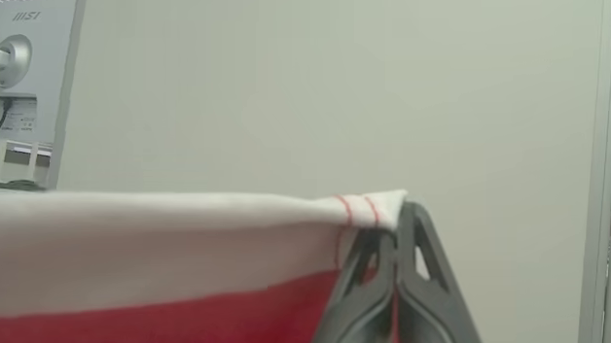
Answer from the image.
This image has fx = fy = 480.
- depth from camera for the surface at column 552, row 340
Report lengths in millimetres. Digits only.
= 634
- The surface at column 465, row 140 — depth in millimetres? Digits only.
= 695
- Find the depth of the surface at column 562, row 126. Report lengths in millimetres. Digits only.
= 642
- The surface at column 297, row 47 is less than 2000mm from camera, true? True or false?
= true
- What's the depth to the surface at column 377, row 138 in millimetres? Digits only.
= 745
- The surface at column 140, row 1 and the surface at column 404, row 72: which is further from the camera?
= surface at column 140, row 1
- How much distance lies between the surface at column 562, row 126 and the surface at column 140, row 1, point to point in millimetres? Digits only.
= 746
